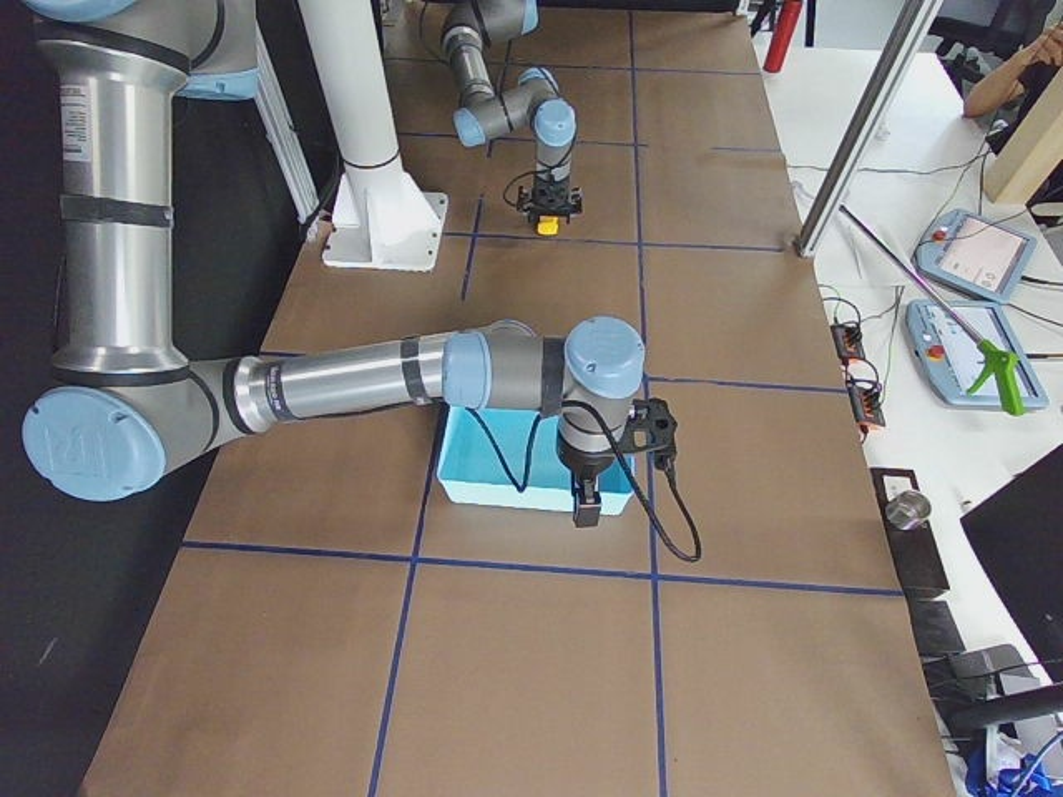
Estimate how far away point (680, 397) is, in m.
1.22
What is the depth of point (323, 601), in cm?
98.3
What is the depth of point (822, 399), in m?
1.21
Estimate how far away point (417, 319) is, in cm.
132.8
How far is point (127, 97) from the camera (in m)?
0.54
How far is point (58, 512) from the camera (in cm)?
87.4
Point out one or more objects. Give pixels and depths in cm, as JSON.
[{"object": "black monitor edge", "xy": [1015, 533], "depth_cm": 90.2}, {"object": "black box under cup", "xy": [917, 560], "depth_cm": 106.2}, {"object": "wooden board", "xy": [1032, 150], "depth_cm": 159.7}, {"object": "red fire extinguisher", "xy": [786, 24], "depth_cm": 200.2}, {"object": "aluminium frame post", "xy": [864, 132], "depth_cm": 117.4}, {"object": "orange black connector block", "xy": [866, 397], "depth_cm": 128.5}]
